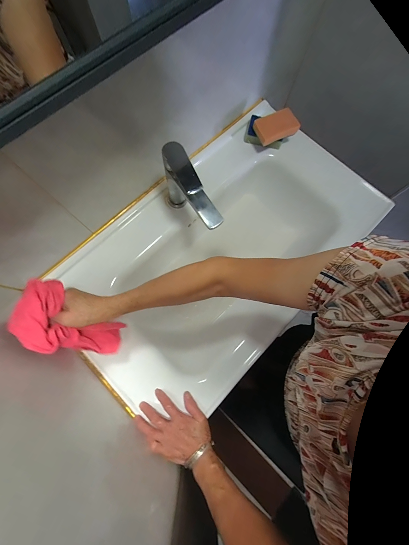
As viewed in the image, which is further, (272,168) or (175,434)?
(272,168)

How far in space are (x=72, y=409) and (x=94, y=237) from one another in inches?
13.89

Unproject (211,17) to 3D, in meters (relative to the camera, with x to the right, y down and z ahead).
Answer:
(0.015, -0.558, 0.490)

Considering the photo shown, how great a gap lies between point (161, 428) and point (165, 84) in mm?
668

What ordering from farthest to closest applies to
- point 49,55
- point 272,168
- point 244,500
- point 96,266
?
point 272,168 > point 96,266 > point 49,55 > point 244,500

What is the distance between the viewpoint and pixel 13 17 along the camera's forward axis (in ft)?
1.123

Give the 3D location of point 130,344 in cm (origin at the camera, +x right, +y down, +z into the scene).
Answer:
(-16.6, 16.1, 49.9)

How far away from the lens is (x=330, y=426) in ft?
0.749

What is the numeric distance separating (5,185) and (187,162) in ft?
0.981

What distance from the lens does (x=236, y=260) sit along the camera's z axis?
362mm

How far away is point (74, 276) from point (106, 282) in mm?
73

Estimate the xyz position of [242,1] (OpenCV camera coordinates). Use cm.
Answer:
(6.8, -48.8, 40.3)

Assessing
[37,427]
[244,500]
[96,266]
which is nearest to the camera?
[37,427]

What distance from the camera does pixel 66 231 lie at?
46.1cm

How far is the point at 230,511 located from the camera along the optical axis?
0.319 m

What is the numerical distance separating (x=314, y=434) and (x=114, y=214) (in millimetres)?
555

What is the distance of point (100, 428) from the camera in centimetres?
36.7

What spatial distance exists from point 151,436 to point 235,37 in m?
0.853

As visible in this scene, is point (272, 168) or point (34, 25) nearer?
point (34, 25)

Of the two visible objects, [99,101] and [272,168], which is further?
[272,168]

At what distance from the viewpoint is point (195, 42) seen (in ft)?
1.876

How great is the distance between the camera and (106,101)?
0.421m

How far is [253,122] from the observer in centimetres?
57.6
